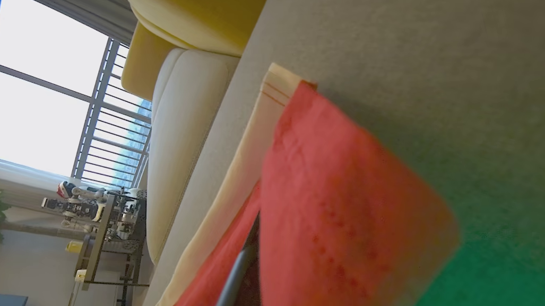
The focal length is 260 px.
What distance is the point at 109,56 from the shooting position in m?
3.372

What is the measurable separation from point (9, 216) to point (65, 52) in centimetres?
206.8

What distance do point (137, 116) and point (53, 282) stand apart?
221.7 centimetres

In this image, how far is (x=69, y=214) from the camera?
254.8 cm

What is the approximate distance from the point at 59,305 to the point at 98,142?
2.105 meters

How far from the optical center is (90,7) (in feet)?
9.848

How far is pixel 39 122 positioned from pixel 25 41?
966mm

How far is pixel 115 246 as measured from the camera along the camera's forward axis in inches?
106.11

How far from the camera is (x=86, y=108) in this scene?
138.00 inches

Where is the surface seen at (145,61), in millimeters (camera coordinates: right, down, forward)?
(-1185, -848, 2552)

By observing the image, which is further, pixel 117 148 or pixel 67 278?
pixel 117 148

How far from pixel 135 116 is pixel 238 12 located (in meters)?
3.720

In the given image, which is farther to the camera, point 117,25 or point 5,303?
point 117,25

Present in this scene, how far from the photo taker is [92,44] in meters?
3.290

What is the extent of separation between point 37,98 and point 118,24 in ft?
4.628

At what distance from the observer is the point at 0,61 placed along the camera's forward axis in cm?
304.6

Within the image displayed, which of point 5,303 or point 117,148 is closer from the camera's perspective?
point 5,303

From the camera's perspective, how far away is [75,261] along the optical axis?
9.572 ft

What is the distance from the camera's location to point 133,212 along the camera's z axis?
2.942 meters

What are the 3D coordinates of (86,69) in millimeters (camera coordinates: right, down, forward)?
(-2316, -1039, 3361)

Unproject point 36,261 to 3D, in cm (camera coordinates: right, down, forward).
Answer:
(-259.0, 117.7, 271.3)
